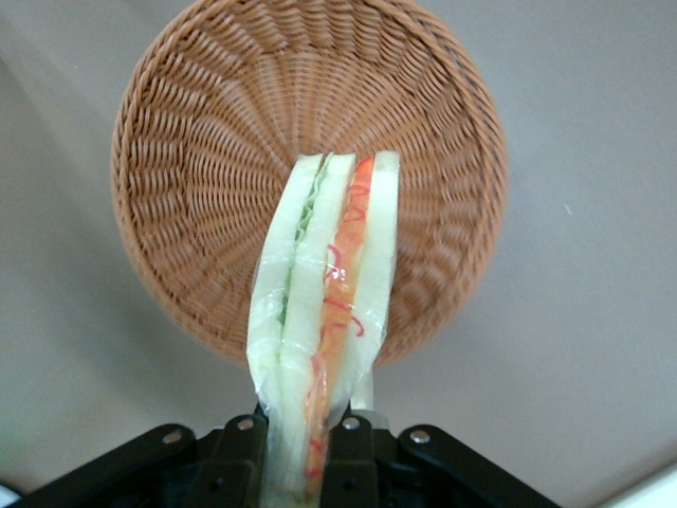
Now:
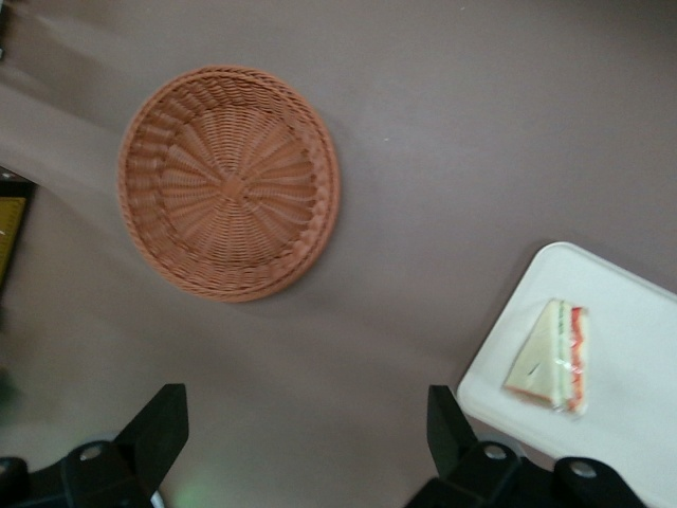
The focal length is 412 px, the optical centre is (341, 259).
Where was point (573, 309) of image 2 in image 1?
out of view
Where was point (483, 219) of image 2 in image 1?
[653, 377]
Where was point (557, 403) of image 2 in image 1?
out of view
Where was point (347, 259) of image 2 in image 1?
[430, 353]
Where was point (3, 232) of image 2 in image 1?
out of view
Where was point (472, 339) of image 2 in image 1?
out of view
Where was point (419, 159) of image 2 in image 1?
[604, 257]
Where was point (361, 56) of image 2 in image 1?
[595, 60]
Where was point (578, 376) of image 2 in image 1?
out of view
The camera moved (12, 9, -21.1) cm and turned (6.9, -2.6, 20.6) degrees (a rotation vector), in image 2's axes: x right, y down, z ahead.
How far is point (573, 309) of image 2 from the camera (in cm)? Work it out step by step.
Match in image 1: out of view, so can't triangulate
Estimated depth ~ 53.5 cm
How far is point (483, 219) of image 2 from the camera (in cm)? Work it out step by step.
Match in image 1: (653, 377)
Lens distortion: small
With the camera's turn undone = (653, 377) rotated by (-6.9, 2.6, -20.6) degrees = (724, 306)
Shift in x = 724 - 483 = 241 px
Pixels from centre = 724 - 341 = 383 px
Depth = (focal length * move right - pixels from centre * move ahead) / shift = (412 * 12 - 383 * (-21.1)) / 241 = (4944 - (-8081.3)) / 241 = 13025.3 / 241 = 54.0 cm
